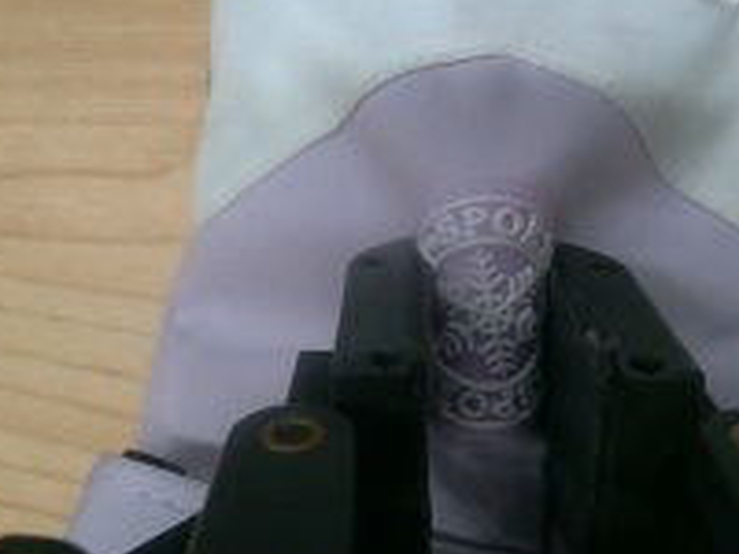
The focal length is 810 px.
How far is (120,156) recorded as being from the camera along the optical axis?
0.173 m

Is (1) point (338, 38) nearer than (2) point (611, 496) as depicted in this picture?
No

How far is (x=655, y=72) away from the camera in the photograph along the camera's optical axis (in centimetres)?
8.7

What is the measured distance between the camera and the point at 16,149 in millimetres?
180

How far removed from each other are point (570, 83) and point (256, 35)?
0.040 meters

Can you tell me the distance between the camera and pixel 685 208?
92 millimetres

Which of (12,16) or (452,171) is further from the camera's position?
(12,16)

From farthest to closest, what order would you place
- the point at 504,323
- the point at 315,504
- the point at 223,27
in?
the point at 223,27 → the point at 504,323 → the point at 315,504

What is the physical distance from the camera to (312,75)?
95 millimetres

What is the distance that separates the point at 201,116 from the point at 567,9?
10.3cm

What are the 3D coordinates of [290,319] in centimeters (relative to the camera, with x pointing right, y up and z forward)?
(-1.0, -0.5, 10.3)

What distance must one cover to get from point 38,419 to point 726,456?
12.7cm

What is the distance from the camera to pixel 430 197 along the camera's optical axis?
0.290 feet

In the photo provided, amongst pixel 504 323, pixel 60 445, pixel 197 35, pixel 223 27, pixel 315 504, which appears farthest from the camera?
pixel 197 35

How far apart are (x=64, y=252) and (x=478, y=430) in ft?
0.360

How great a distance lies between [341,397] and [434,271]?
20 millimetres

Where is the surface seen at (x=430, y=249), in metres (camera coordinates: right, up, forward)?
(0.007, 0.003, 0.087)

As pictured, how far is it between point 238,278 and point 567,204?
43 mm

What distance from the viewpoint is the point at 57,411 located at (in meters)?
0.152

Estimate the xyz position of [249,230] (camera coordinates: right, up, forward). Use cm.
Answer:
(-1.5, 0.6, 10.2)

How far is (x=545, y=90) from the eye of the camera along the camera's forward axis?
8.4 centimetres

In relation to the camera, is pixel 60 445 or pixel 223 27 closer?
pixel 223 27

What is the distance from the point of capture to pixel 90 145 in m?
0.176
